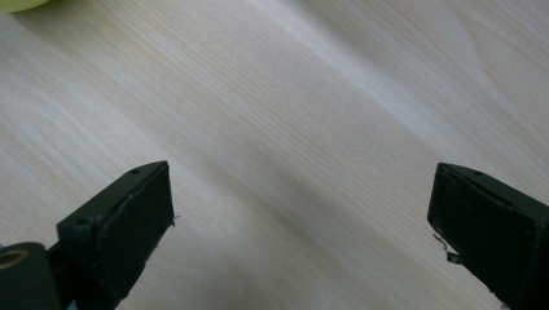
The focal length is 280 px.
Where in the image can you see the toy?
[20, 4]

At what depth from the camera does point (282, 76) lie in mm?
155

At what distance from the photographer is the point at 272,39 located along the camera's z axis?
155 millimetres

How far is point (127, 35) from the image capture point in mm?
155

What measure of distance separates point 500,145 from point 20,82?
26.9cm

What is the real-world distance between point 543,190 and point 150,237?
0.201m

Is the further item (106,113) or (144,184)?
(106,113)

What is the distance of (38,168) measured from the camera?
0.504ft

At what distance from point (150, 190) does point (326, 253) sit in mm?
108

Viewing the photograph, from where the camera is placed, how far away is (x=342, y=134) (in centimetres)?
15.5

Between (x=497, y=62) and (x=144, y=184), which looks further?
(x=497, y=62)

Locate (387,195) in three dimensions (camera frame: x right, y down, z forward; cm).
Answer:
(6.3, 2.2, 15.5)

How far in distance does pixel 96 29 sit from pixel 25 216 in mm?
111

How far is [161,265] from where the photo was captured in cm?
15.3

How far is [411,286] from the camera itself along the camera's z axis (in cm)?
15.5

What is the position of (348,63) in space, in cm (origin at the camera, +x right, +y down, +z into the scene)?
(4.2, -5.1, 15.5)

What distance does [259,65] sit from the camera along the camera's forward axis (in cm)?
15.5
